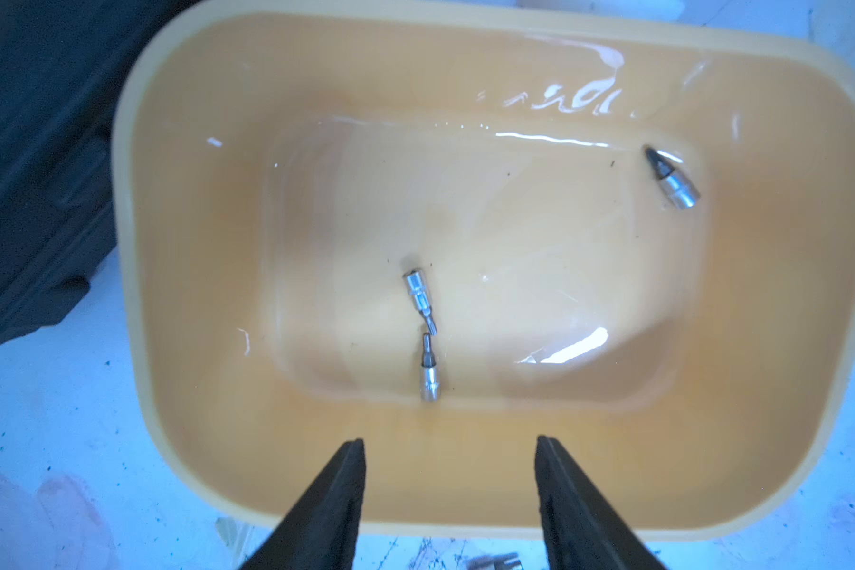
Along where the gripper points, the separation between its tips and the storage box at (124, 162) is 38 millimetres.
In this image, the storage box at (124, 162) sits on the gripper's left.
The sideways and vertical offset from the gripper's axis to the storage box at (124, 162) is 98 millimetres left and 74 millimetres up.
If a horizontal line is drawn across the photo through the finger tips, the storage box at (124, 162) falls above it.
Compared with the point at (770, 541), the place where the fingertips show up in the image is higher.
